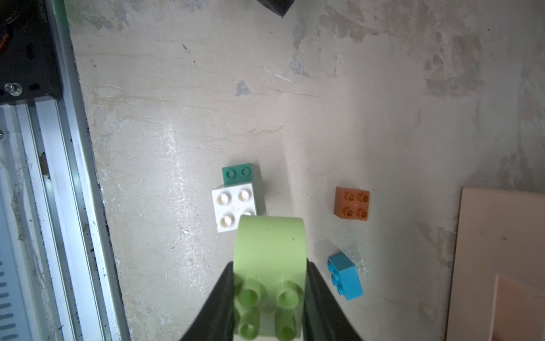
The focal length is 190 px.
### Could you work out how far sideways the hand has to go to line up with the dark green brick @ (x=237, y=174), in centimeters?
left 3.6

### The mid-blue brick @ (x=345, y=278) is the target. How far do I shift sideways and vertically to align, in centimeters?
right 7.9, down 9.9

### how far forward along the approach axis is the mid-blue brick @ (x=345, y=278) relative to the finger tips
Measure in centimeters. Leave out the unit.
7.1

